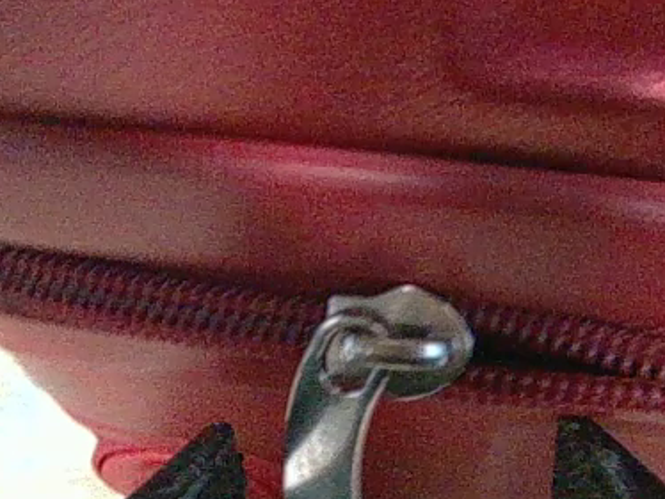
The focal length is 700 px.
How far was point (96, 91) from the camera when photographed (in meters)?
0.087

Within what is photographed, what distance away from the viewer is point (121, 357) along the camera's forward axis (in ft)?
0.366

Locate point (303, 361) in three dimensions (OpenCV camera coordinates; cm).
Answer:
(-0.4, 1.5, 9.5)

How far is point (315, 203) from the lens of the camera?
83mm

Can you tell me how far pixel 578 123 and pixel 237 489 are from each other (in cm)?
6.5

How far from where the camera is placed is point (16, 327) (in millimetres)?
110

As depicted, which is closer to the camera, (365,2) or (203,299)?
(365,2)

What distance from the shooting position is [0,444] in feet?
0.668

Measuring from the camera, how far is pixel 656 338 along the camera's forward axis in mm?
88

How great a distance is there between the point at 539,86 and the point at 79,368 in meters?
0.090

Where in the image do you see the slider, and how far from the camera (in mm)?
(388, 340), 90 mm

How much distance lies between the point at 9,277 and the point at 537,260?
75 millimetres

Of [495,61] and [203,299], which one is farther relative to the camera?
[203,299]

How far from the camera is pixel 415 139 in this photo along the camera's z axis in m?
0.077

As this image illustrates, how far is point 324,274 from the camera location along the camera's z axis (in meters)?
0.092

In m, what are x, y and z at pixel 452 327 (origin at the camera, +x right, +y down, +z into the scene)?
(0.015, 0.010, 0.089)

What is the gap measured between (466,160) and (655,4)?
2.5cm
